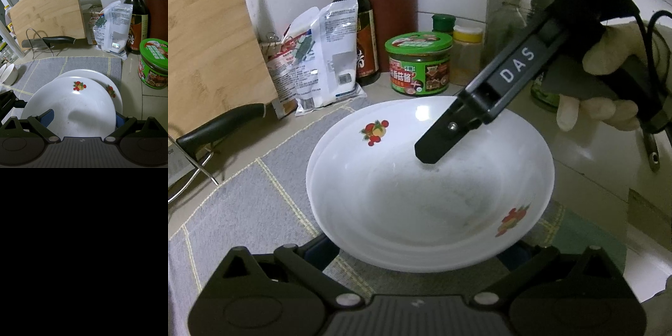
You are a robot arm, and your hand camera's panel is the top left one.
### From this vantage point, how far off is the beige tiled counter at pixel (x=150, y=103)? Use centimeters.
16.7 cm

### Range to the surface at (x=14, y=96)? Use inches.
7.1 in

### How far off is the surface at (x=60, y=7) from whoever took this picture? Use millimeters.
224 mm

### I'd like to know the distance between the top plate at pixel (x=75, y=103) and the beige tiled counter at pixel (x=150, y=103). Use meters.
0.157 m

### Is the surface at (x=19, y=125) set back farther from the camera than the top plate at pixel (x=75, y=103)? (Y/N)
N

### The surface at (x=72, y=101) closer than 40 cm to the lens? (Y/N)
Y

